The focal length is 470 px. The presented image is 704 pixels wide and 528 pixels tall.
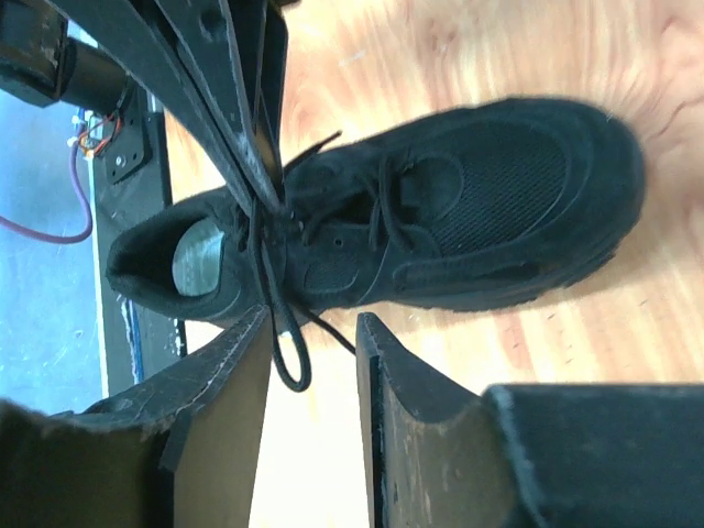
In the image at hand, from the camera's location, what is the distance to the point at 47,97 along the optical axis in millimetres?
412

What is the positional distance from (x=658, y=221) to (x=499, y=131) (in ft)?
0.29

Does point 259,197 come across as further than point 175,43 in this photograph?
Yes

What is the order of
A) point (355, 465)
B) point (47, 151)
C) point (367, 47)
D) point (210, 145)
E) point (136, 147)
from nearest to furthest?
1. point (210, 145)
2. point (355, 465)
3. point (367, 47)
4. point (136, 147)
5. point (47, 151)

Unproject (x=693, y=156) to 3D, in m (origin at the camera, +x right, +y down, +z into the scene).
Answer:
(0.148, -0.047, 0.210)

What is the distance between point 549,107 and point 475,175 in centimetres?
3.8

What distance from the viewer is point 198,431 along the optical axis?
70mm

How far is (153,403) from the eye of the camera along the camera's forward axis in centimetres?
7.6

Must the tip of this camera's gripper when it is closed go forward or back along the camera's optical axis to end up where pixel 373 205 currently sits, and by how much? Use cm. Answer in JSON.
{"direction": "forward", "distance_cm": 5.6}

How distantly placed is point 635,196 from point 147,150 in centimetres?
41.8

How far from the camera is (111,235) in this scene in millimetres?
478

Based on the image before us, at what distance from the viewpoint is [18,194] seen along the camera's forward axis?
2.108ft

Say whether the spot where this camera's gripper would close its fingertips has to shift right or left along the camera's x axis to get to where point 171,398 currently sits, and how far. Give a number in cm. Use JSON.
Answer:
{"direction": "left", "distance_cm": 1.8}

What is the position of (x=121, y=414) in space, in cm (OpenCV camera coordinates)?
(-3.4, 2.2, 6.7)

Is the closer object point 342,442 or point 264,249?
point 264,249

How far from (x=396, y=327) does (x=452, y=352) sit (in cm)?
3.8

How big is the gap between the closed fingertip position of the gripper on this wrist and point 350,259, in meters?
0.07

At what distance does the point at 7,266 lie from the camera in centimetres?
64.2

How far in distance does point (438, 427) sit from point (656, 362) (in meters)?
0.21

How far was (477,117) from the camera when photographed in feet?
0.66

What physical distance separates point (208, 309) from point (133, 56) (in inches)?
5.57

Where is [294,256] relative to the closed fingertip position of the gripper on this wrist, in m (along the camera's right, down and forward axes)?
(-0.014, -0.020, 0.067)

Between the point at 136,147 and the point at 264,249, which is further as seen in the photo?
the point at 136,147

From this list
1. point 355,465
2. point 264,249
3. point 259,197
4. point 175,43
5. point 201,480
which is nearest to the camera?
point 201,480

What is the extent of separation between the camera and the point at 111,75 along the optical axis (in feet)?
1.49

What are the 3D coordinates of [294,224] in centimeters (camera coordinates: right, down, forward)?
(-2.6, -1.8, 21.3)

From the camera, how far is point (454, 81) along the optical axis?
10.96 inches
